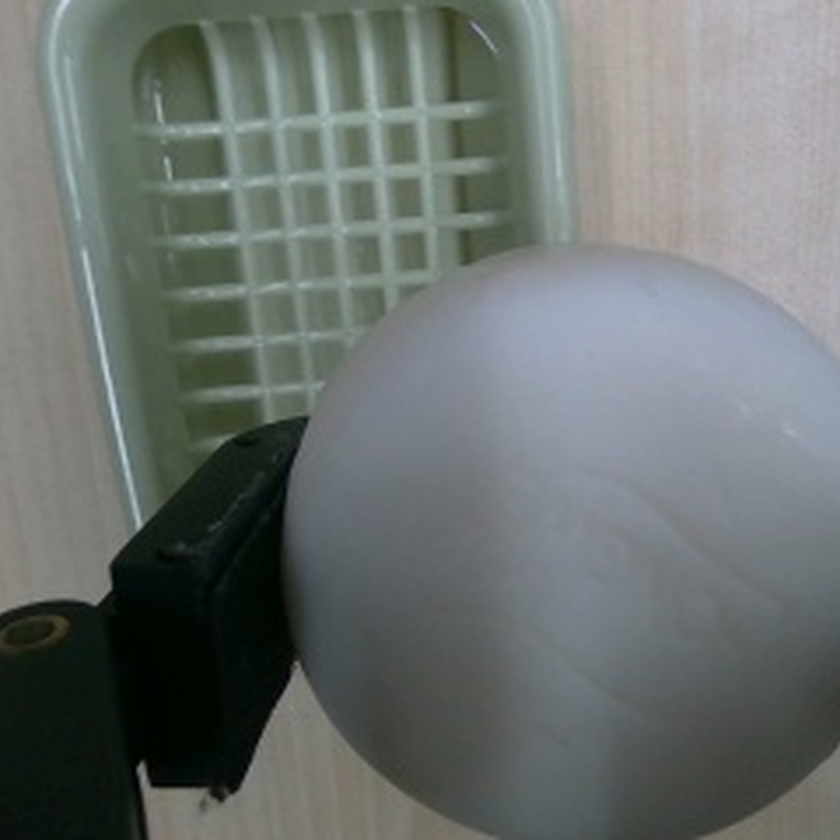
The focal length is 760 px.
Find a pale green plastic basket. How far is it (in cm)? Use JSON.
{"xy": [309, 194], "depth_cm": 14.2}
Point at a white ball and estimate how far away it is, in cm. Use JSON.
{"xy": [593, 540], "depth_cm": 6.9}
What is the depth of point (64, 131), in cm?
12.1
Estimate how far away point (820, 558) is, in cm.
7.0
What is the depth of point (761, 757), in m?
0.073
